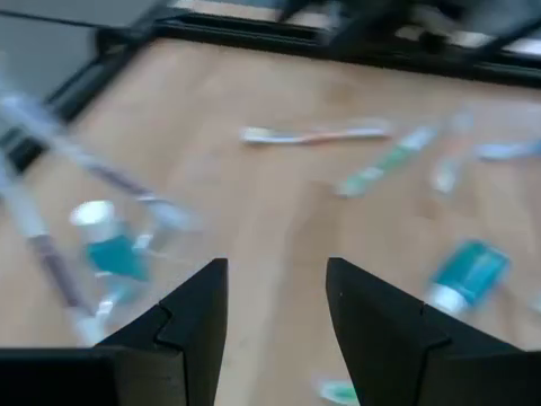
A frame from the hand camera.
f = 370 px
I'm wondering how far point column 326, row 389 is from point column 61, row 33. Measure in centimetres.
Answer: 292.2
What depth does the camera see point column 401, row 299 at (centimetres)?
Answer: 7.9
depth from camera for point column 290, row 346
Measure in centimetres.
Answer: 28.3
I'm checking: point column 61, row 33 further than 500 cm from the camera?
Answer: No.
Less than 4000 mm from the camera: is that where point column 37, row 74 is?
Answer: Yes.
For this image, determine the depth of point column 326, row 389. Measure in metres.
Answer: 0.263
